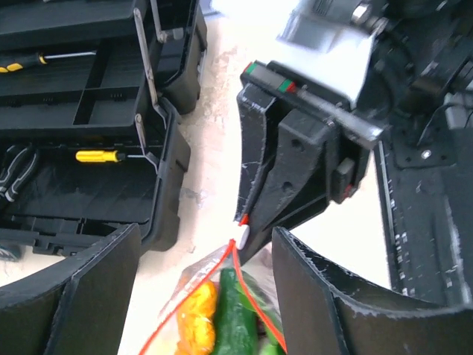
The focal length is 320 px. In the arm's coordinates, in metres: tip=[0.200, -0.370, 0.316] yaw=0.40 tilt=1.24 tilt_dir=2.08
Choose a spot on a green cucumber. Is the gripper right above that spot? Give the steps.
Green cucumber: pixel (235, 318)
Where the gripper would land: (241, 256)
Offset right in the picture ≈ -0.044 m
Offset up in the picture ≈ -0.040 m
Picture right, in the arm's axes = (cos(yaw), sin(yaw)) = (cos(0.40), sin(0.40)) = (0.921, 0.389)
Picture up, in the arm's axes = (-sin(yaw), cos(yaw)) = (-0.389, 0.921)
Move = offset right × picture right + offset up × picture up = -0.044 × (0.921, 0.389) + (-0.040) × (-0.389, 0.921) = (-0.025, -0.054) m
Goal = tip + move = (0.200, -0.370) + (-0.025, -0.054) = (0.175, -0.424) m
Length of the move = √((-0.025)² + (-0.054)²) = 0.060 m
Lined up (within 0.02 m)? 0.060 ≥ 0.02, so no
